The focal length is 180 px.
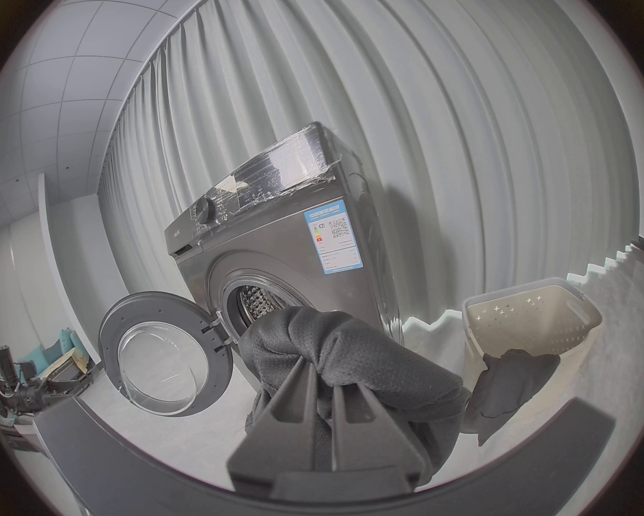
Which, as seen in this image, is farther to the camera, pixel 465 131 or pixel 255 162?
pixel 465 131

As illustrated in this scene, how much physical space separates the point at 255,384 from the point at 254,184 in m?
0.738

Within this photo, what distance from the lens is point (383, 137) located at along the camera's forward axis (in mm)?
641

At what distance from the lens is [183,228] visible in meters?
0.418

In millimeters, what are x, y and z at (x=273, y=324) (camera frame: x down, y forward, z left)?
(34, 89, 25)

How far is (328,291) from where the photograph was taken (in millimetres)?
327

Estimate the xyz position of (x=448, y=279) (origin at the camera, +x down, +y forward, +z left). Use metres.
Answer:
(0.106, 0.802, -0.635)

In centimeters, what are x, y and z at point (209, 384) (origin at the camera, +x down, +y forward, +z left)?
(42.4, 47.1, 37.4)

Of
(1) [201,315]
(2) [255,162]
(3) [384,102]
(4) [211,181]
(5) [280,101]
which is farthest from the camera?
(4) [211,181]

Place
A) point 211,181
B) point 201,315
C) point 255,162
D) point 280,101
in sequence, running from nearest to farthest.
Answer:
point 255,162 → point 201,315 → point 280,101 → point 211,181

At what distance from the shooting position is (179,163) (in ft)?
3.282

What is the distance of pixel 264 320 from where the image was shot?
0.315 feet

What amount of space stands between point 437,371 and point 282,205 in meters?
0.292

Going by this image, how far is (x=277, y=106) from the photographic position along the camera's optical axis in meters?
0.692

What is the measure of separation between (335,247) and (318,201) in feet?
0.250

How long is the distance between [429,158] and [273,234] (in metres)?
0.746

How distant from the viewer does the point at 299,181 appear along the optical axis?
259 mm

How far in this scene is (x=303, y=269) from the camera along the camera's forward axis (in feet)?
1.075

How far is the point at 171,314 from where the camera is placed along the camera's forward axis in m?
0.424

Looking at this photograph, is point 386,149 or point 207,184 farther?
point 207,184

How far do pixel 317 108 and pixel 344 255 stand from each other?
30.10 inches

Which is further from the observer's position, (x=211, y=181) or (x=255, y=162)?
(x=211, y=181)

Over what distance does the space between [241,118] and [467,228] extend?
123.1 cm
